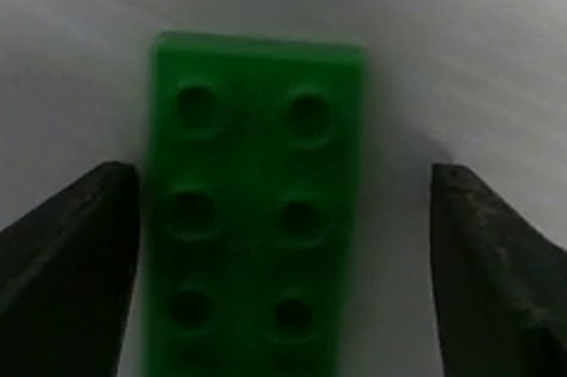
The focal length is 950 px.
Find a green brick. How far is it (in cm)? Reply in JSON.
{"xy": [253, 118], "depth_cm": 13.9}
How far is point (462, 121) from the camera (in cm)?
14.8
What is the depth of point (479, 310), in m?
0.099
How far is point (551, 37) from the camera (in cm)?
14.5
